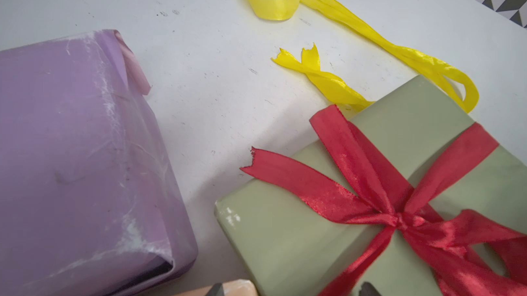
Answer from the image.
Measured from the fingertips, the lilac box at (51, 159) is 5 in away.
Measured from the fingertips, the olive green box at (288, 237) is 1 in away.
